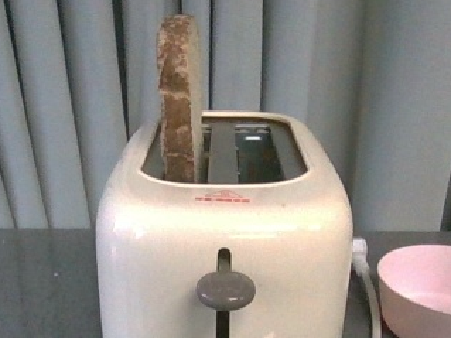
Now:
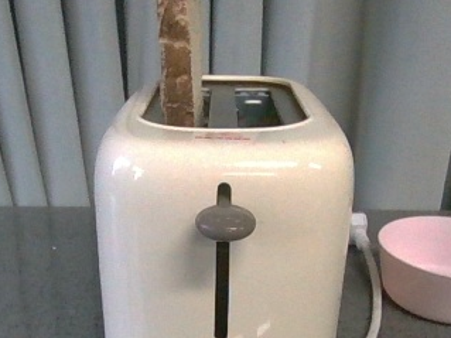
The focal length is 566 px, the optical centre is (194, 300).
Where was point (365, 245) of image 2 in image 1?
[364, 272]
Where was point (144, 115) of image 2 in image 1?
[145, 165]
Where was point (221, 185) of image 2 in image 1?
[221, 250]
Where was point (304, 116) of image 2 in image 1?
[303, 167]
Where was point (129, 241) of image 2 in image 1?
[130, 300]
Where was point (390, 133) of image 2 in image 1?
[390, 155]
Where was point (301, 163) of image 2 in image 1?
[300, 226]
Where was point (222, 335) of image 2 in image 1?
out of view
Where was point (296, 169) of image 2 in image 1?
[295, 232]
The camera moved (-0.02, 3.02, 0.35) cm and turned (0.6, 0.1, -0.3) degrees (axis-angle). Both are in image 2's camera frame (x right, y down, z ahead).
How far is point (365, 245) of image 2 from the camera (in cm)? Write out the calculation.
Match in image 1: (364, 272)
Lens distortion: small
With the camera's turn undone = (364, 272) rotated by (-0.6, -0.1, 0.3) degrees = (363, 279)
Disparity in y = 279 - 245 = 34 px
Pixels from centre = 279 - 300 = -21 px
Depth = (focal length · move down - pixels from centre · move ahead) / disparity = (566 · 3.02 - (-21) · 0.35) / 34 = (1709.32 - (-7.35)) / 34 = 1716.67 / 34 = 50.5 cm
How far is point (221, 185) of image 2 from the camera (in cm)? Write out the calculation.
Match in image 1: (221, 250)
Lens distortion: small
With the camera's turn undone = (221, 250) rotated by (-0.6, -0.1, 0.3) degrees = (220, 256)
Disparity in y = 256 - 185 = 71 px
Pixels from centre = 256 - 300 = -44 px
Depth = (focal length · move down - pixels from centre · move ahead) / disparity = (566 · 3.02 - (-44) · 0.35) / 71 = (1709.32 - (-15.4)) / 71 = 1724.72 / 71 = 24.3 cm
